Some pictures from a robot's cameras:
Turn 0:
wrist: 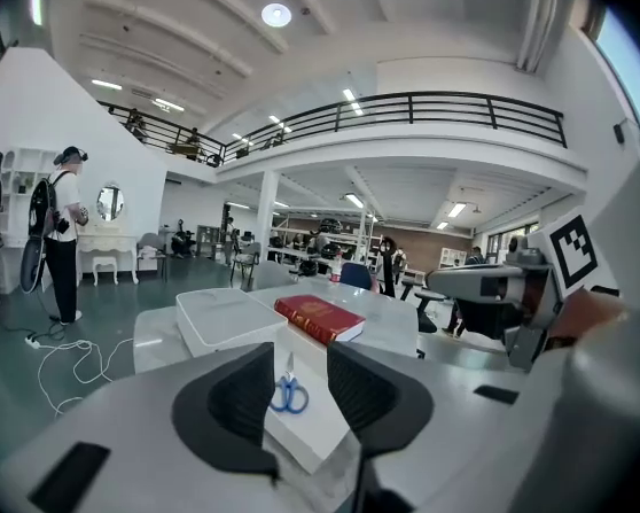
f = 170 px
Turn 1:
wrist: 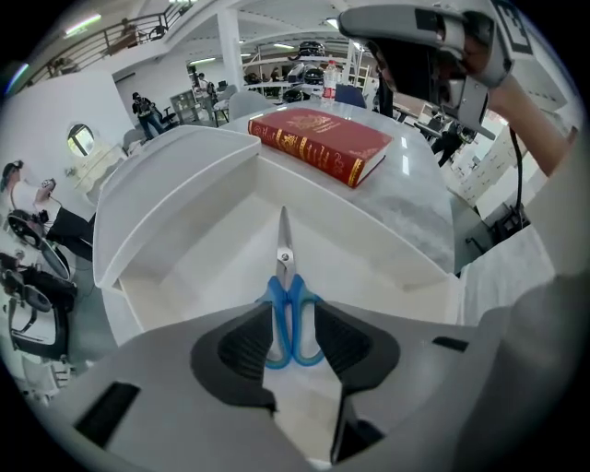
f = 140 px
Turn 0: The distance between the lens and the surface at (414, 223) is 6.34 m.
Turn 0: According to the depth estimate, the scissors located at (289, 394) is 0.25 m from the camera.
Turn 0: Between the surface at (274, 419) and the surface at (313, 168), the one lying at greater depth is the surface at (313, 168).
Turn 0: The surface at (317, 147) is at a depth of 2.73 m.
